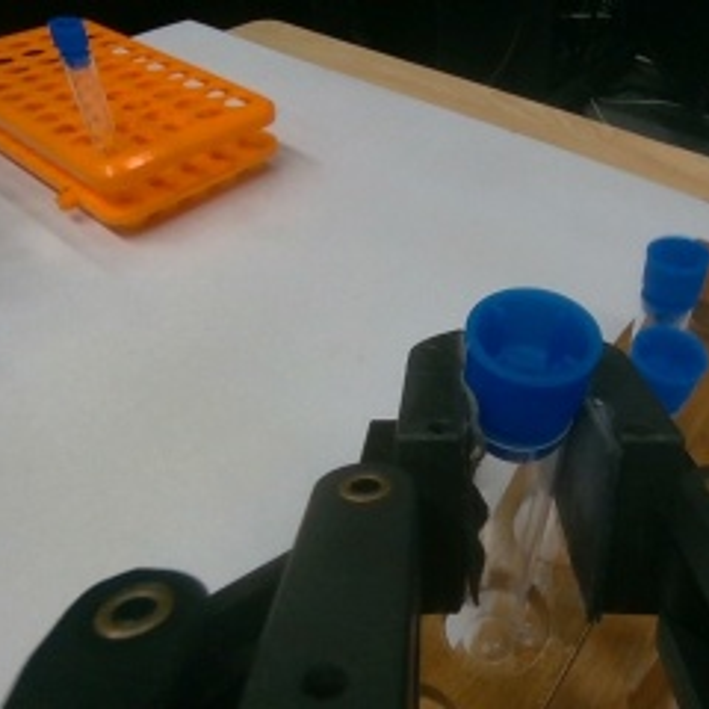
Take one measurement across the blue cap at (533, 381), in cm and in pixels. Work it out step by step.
True size ≈ 2.3 cm
Endpoints: (533, 290), (533, 453)
Apparent size = 453 - 290 = 163 px
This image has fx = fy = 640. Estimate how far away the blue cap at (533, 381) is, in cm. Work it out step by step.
Depth = focal length · true size / apparent size = 640 · 2.3 / 163 = 9.0 cm
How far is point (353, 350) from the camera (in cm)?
31.6
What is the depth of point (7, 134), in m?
0.419
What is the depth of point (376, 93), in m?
0.529
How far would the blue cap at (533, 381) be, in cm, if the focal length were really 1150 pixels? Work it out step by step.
Depth = focal length · true size / apparent size = 1150 · 2.3 / 163 = 16.2 cm
